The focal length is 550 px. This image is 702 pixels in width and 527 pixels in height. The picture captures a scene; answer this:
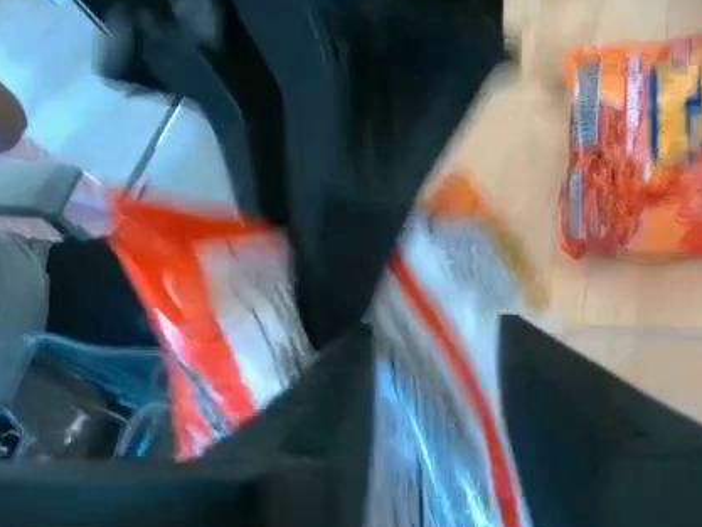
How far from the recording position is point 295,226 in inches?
4.78

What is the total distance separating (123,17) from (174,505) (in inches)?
6.46

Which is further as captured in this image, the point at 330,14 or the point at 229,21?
the point at 229,21

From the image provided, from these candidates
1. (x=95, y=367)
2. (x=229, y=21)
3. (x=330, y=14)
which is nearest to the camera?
(x=330, y=14)

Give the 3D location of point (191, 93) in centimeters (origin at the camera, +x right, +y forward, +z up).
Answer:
(-4.3, 14.9, 4.6)

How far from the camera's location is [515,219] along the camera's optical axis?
0.358 m

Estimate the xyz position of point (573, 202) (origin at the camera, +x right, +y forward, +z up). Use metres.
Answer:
(0.129, 0.312, 0.035)

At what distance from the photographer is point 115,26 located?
16.6 centimetres

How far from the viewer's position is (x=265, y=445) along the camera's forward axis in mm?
61

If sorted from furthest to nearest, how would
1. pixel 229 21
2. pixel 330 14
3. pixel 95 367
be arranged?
pixel 95 367 > pixel 229 21 > pixel 330 14

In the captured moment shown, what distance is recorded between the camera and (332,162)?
11.3cm

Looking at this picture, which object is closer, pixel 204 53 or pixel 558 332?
pixel 204 53

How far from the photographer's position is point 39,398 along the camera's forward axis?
372mm

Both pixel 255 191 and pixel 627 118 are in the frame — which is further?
pixel 627 118

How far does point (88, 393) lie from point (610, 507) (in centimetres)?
39.7

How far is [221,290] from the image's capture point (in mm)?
118

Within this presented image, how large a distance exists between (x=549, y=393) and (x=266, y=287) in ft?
0.218

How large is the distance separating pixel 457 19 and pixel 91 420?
1.222 feet

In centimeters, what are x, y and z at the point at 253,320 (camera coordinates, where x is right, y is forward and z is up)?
(-2.1, 11.8, -1.2)

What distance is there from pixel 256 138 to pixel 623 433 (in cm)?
10.1

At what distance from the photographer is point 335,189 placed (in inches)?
4.50

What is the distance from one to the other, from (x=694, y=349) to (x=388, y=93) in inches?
9.40

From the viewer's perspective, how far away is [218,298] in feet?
0.387
